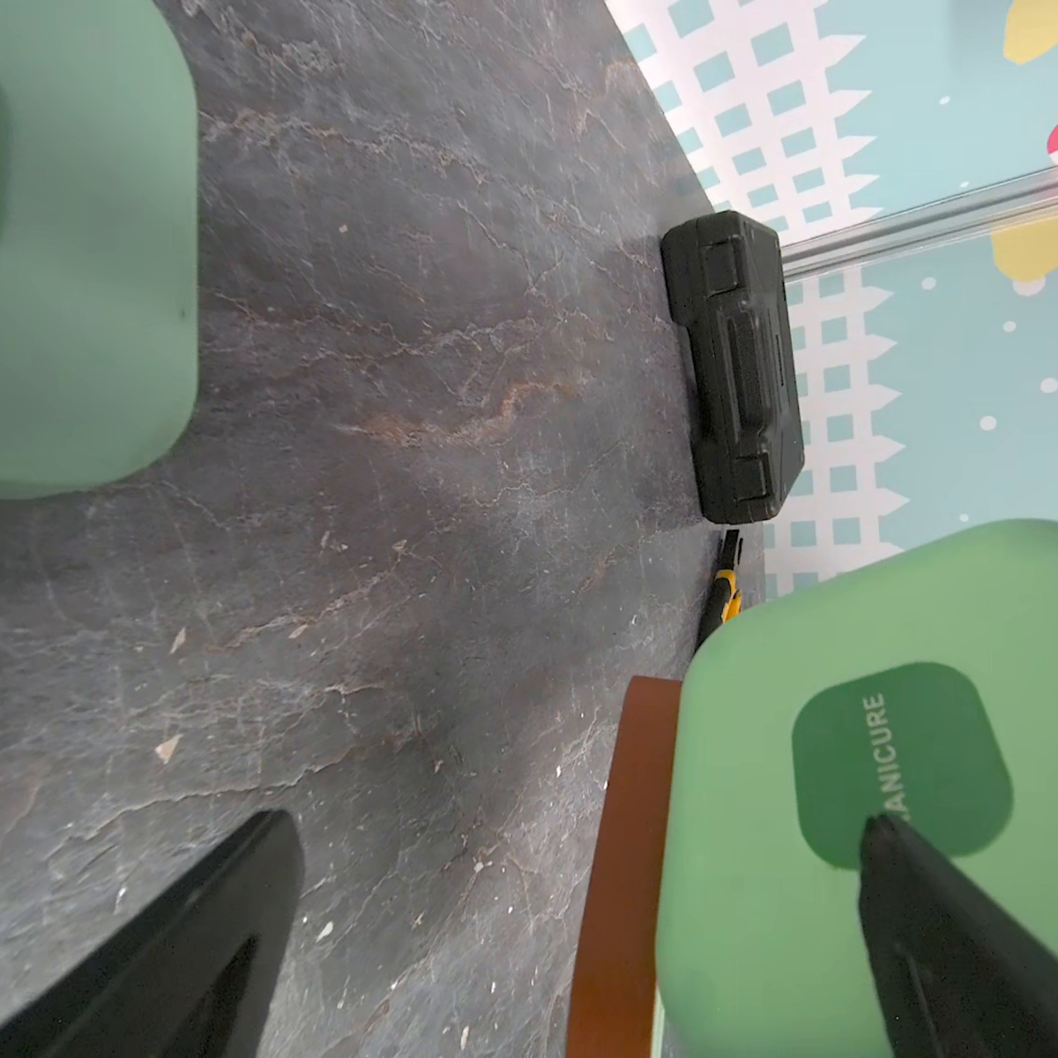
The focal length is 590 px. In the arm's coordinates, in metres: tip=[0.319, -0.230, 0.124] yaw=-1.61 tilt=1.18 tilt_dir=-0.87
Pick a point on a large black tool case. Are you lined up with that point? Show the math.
Large black tool case: at (733, 367)
Going straight down, the gripper lands at: (186, 777)
Gap right in the picture ≈ 0.368 m
Gap up in the picture ≈ 0.238 m
Picture right, in the arm's axes = (cos(yaw), sin(yaw)) = (cos(-1.61), sin(-1.61)) = (-0.039, -0.999)
Picture up, in the arm's axes = (-sin(yaw), cos(yaw)) = (0.999, -0.039)
Move = gap right × picture right + gap up × picture up = 0.368 × (-0.039, -0.999) + 0.238 × (0.999, -0.039) = (0.223, -0.377) m
New position = tip + move = (0.319, -0.230) + (0.223, -0.377) = (0.542, -0.607) m
Distance to move = √(0.223² + (-0.377)²) = 0.438 m
Lined up (within 0.02 m)? 0.438 ≥ 0.02, so no
